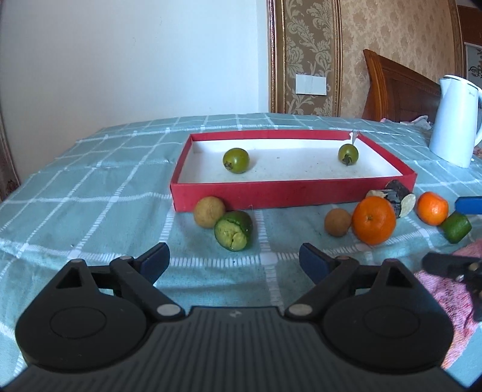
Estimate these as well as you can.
Which has more distance from the camera: the green tomato @ (236,158) or the wooden headboard?
(a) the green tomato
(b) the wooden headboard
Answer: (b) the wooden headboard
Work out how far the red box is from the camera's viewpoint.
(a) 65.2 centimeters
(b) 134.6 centimeters
(c) 31.6 centimeters
Answer: (c) 31.6 centimeters
What's the actual width across the green tomato @ (236,158)?
(a) 2.0 centimeters
(b) 0.6 centimeters
(c) 1.1 centimeters
(d) 3.5 centimeters
Answer: (d) 3.5 centimeters
The wooden headboard @ (400,94) is how far from the green tomato @ (236,158)?
(a) 136.8 centimeters
(b) 594.3 centimeters
(c) 285.1 centimeters
(d) 1238.6 centimeters
Answer: (a) 136.8 centimeters
